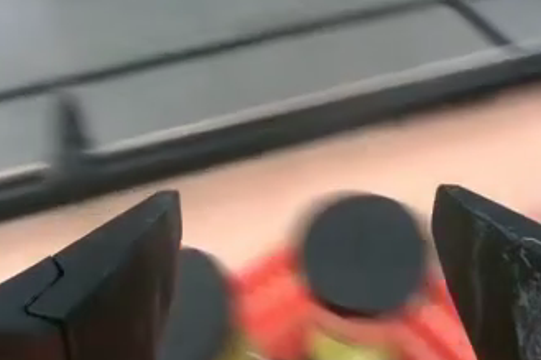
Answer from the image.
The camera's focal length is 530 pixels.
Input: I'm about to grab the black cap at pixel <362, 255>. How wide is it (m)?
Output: 0.040 m
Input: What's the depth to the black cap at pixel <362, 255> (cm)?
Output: 16.9 cm
